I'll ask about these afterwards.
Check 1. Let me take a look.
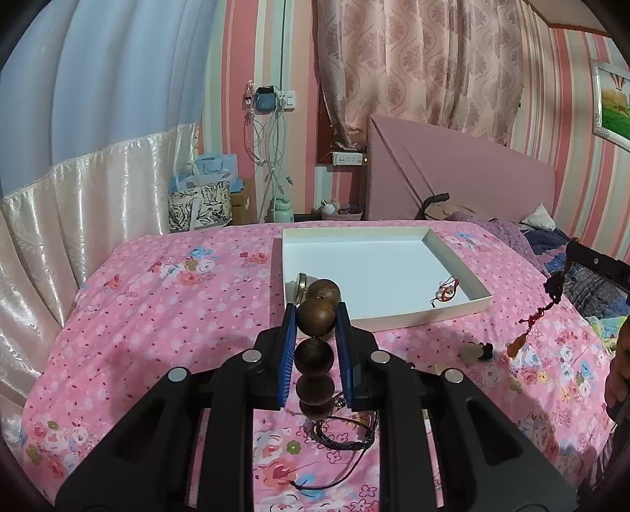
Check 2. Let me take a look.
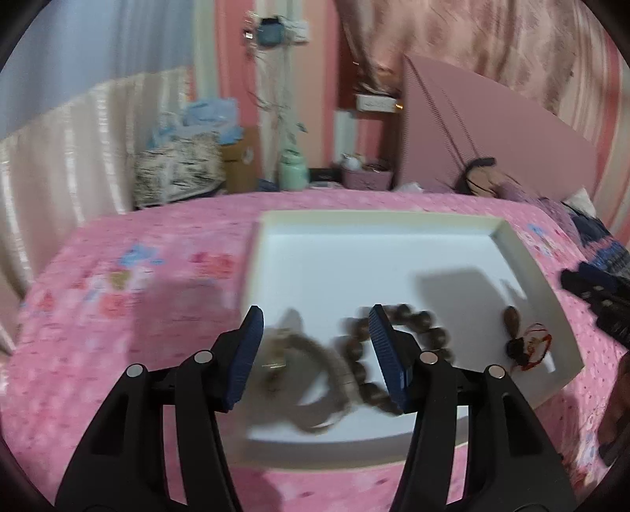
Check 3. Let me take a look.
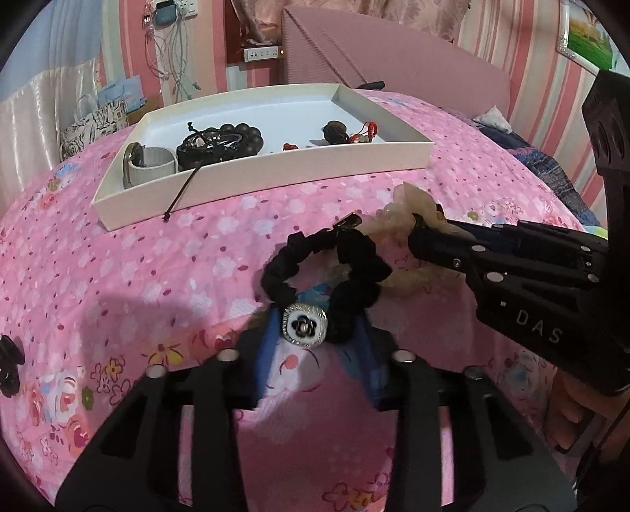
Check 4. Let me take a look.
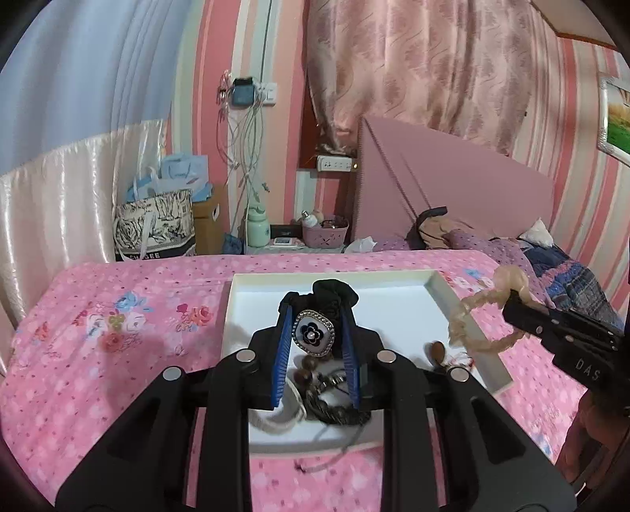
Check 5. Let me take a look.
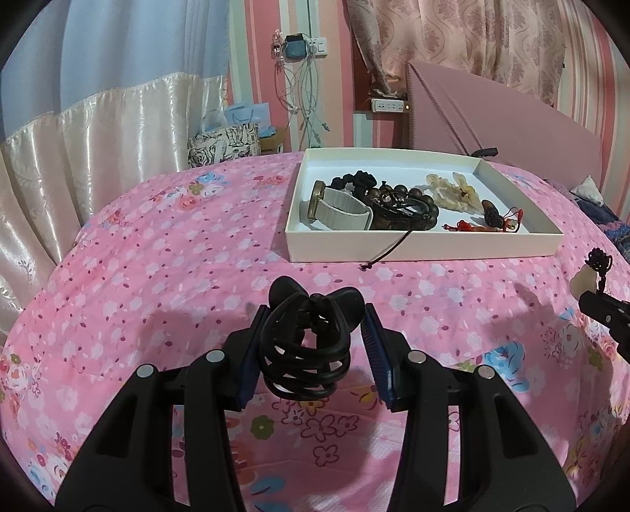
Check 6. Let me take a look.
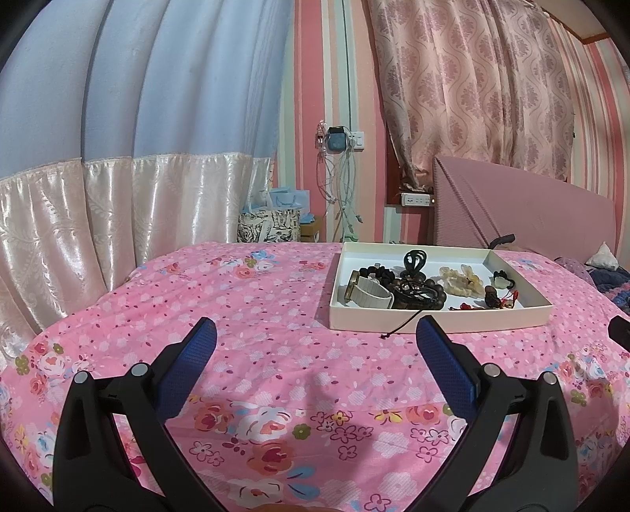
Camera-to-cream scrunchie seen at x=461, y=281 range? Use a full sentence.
As far as I can tell, the cream scrunchie seen at x=461, y=281 is 34.3cm from the camera.
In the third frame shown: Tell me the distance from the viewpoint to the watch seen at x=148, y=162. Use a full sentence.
The camera is separated from the watch seen at x=148, y=162 by 21.0cm.
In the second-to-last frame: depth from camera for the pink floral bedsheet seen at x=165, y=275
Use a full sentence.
The z-distance from the camera to the pink floral bedsheet seen at x=165, y=275 is 20.7cm.
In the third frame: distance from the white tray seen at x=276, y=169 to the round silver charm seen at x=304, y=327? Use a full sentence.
The Euclidean distance from the white tray seen at x=276, y=169 to the round silver charm seen at x=304, y=327 measures 12.6cm.
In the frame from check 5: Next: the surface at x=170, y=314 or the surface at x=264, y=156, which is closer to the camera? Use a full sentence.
Between the surface at x=170, y=314 and the surface at x=264, y=156, the one more in the foreground is the surface at x=170, y=314.
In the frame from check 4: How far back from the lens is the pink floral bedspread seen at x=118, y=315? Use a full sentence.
The z-distance from the camera to the pink floral bedspread seen at x=118, y=315 is 24.2cm.
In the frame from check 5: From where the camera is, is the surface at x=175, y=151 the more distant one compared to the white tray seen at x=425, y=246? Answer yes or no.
Yes.
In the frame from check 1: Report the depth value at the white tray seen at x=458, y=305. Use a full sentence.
The distance from the camera to the white tray seen at x=458, y=305 is 30.5cm.
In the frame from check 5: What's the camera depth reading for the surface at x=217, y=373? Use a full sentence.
The surface at x=217, y=373 lies at roughly 6.6cm from the camera.
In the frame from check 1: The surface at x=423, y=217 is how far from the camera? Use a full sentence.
The camera sees the surface at x=423, y=217 at a depth of 113.1cm.
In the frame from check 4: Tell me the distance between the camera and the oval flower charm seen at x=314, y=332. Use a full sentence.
From where the picture was taken, the oval flower charm seen at x=314, y=332 is about 11.5cm away.
